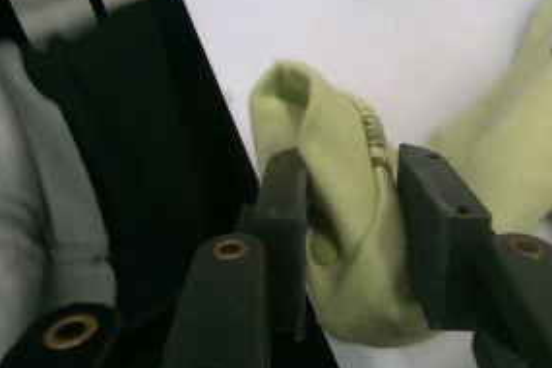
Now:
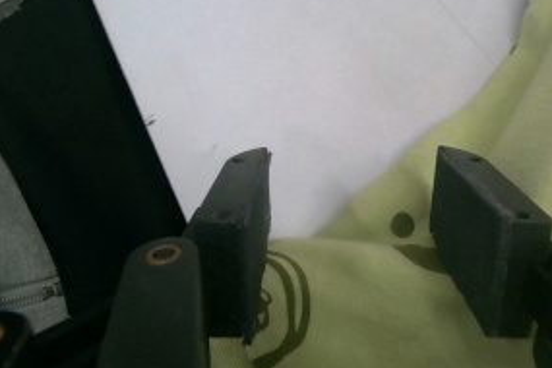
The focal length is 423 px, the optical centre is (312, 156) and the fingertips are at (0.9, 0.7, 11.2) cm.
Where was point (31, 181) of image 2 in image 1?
[96, 161]
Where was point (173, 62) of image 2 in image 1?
[249, 58]
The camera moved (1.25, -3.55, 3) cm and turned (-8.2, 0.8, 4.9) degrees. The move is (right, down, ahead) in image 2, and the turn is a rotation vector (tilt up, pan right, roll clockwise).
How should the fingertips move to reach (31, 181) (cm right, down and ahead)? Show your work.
Match in image 1: (96, 161)
Lens distortion: small
Corrected for the turn = (96, 161) rotated by (8.2, -0.8, -4.9) degrees = (86, 119)
Parallax in y = 119 - 181 = -62 px
Pixels from centre = 119 - 156 = -37 px
Depth = (focal length * move down - pixels from centre * move ahead) / parallax = (423 * (-3.55) - (-37) * 3) / (-62) = (-1501.65 - (-111)) / (-62) = -1390.65 / (-62) = 22.4 cm
Right of the camera = (x - centre x) * depth / focal length = (31 - 312) * 22.4 / 423 = -14.9 cm
Down from the camera = (y - centre y) * depth / focal length = (181 - 156) * 22.4 / 423 = 1.3 cm
From the fingertips = (right, down, depth) - fingertips = (-14.9, 1.3, 22.4) - (0.9, 0.7, 11.2) = (-15.8, 0.6, 11.2) cm
Between the fingers? no
